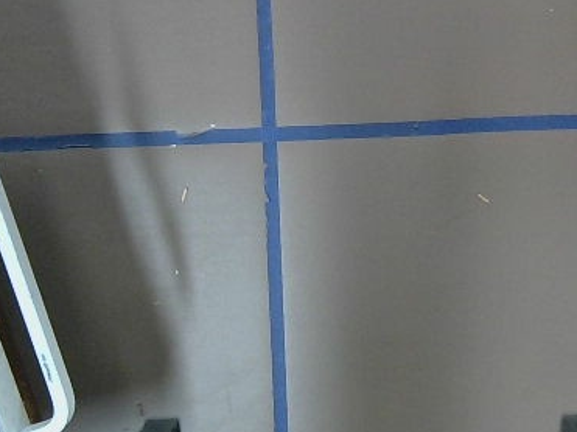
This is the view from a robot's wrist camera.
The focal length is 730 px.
Input: How far back from the lens is the spot at pixel 62,83 (cm)? Round it. Answer in a sentence.
Output: It's about 50 cm away.
Input: Checking: how far is the spot at pixel 283,264 from my camera right now (cm)? Round it. Tell me briefly.
Output: Somewhere near 51 cm.
Input: Need depth of the spot at pixel 445,247 from the camera. (in cm) Round it. Tell me briefly.
Output: Estimated at 50 cm.
Input: How far is the spot at pixel 411,415 from me, looking through this camera (cm)? Round it. Answer in a sentence.
Output: The camera is 51 cm from the spot at pixel 411,415.
